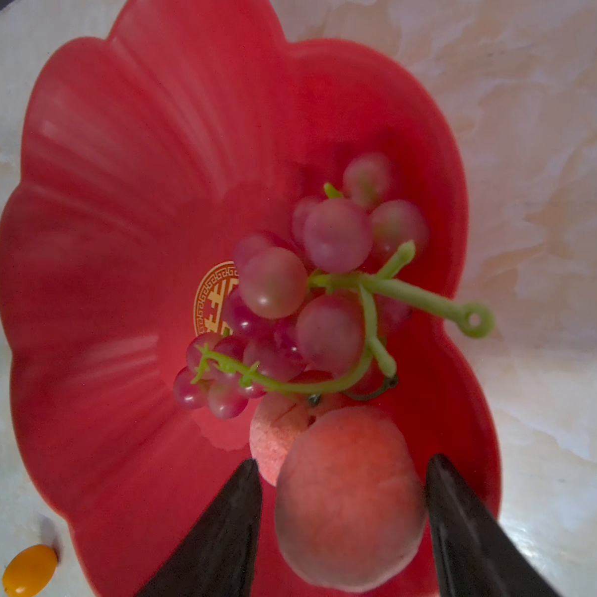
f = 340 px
Query: Could you check if the peach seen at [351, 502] is to the left or right of the red fruit bowl seen at [192, 121] in this image?
Result: right
Query: Would the fingertips overshoot the level of the red fruit bowl seen at [192, 121] were the gripper moved 200 mm forward along its axis?
Result: yep
Query: To head to the red fruit bowl seen at [192, 121], should the peach move down or up in the image?
Result: up
